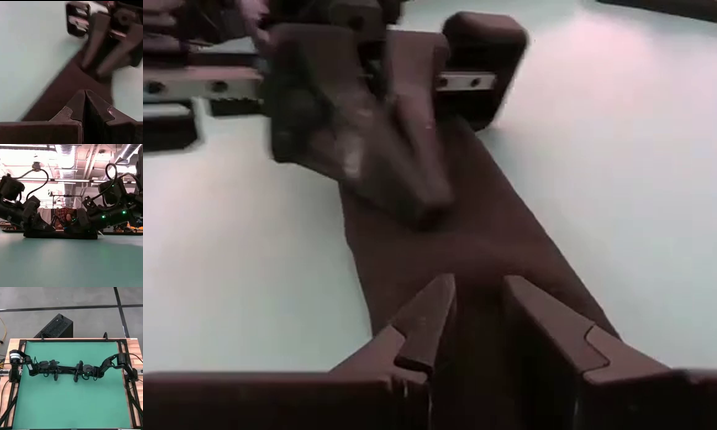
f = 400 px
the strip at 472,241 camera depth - 5.6 inches
